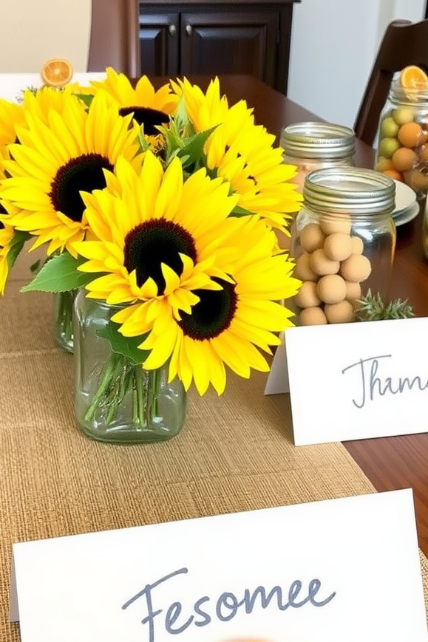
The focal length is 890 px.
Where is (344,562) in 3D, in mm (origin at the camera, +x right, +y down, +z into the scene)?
(69, 128, 467)

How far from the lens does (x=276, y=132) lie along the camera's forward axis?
1.45m

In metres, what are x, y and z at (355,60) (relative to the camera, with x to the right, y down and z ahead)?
(0.59, -1.08, 3.72)

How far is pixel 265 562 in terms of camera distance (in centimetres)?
45

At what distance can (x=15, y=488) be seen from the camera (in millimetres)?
581

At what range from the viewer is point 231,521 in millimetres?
450

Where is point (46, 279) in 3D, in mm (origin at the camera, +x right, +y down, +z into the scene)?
(-99, -24, 525)

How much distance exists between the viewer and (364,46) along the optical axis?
12.2 ft

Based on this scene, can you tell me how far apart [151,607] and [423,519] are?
0.22 m

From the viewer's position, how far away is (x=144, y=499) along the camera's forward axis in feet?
1.88

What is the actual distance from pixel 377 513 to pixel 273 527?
6 cm

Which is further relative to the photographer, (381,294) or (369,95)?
(369,95)

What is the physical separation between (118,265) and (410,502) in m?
0.20

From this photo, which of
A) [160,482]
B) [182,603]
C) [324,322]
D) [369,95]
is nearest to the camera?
[182,603]

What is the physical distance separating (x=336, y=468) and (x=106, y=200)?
256 mm

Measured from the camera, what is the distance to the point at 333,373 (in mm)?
644

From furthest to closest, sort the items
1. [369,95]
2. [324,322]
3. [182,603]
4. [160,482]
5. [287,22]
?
1. [287,22]
2. [369,95]
3. [324,322]
4. [160,482]
5. [182,603]

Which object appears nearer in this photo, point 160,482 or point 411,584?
point 411,584

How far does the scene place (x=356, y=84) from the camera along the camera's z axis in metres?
3.79

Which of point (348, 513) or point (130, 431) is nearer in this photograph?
point (348, 513)

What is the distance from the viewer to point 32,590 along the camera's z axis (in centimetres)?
42

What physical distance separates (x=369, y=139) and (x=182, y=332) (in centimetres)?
137

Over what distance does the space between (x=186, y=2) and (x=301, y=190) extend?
2472mm
